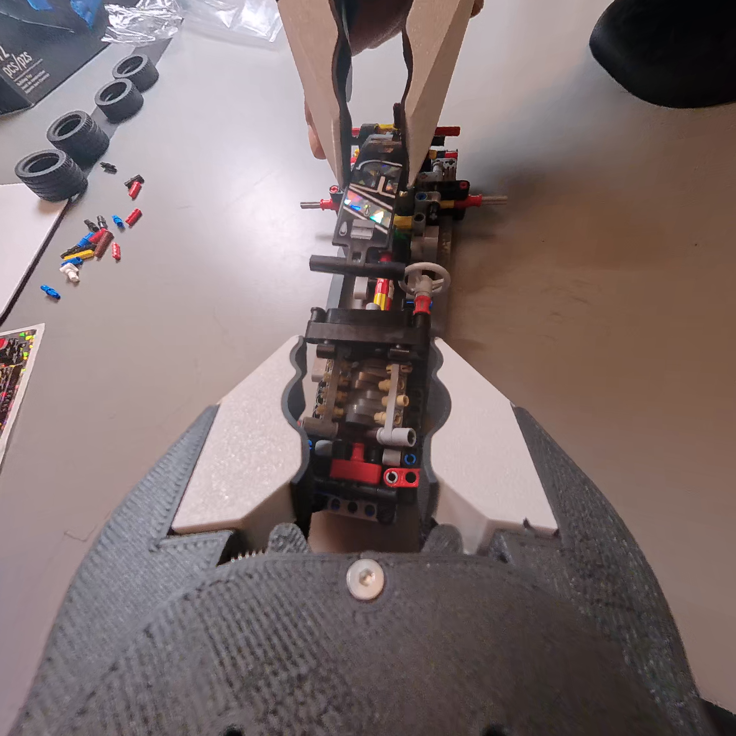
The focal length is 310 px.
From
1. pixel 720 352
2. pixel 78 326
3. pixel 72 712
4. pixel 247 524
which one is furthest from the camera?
pixel 78 326

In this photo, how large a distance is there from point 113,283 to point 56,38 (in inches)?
14.14

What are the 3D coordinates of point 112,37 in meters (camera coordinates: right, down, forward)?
(-0.282, -0.364, 0.340)

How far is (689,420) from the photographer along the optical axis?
0.486 ft

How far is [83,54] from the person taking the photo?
37.1 cm

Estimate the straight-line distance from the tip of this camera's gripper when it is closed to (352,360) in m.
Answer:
0.016

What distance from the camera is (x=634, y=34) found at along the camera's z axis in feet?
0.724

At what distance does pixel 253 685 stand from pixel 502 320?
7.20 inches

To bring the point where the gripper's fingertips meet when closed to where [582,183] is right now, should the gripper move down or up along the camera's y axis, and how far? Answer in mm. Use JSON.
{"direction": "up", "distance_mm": 108}

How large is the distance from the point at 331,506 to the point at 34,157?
0.399m

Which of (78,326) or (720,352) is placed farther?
(78,326)

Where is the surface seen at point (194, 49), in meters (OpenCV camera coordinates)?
(-0.195, -0.358, 0.347)

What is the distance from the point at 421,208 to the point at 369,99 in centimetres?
17.4

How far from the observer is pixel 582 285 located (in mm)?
180

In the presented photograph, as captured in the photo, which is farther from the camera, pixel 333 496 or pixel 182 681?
pixel 333 496

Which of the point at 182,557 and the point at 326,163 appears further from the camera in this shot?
the point at 326,163

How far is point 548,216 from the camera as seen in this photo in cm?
20.0

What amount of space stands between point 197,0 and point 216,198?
0.282 metres

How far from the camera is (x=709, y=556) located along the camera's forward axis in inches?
5.11

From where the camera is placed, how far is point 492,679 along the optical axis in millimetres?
41

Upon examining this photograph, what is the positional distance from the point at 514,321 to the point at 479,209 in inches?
3.44

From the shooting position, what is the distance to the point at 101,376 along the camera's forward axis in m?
0.212

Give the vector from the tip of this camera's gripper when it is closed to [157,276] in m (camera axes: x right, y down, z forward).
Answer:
(-0.161, -0.056, 0.083)

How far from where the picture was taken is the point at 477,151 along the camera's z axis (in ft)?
0.751

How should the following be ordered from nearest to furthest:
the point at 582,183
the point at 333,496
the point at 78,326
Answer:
1. the point at 333,496
2. the point at 582,183
3. the point at 78,326

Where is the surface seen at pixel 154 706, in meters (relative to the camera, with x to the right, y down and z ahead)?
(-0.026, 0.042, 0.038)

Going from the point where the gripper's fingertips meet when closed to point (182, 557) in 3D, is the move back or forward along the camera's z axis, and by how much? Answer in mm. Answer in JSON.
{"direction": "back", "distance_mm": 96}
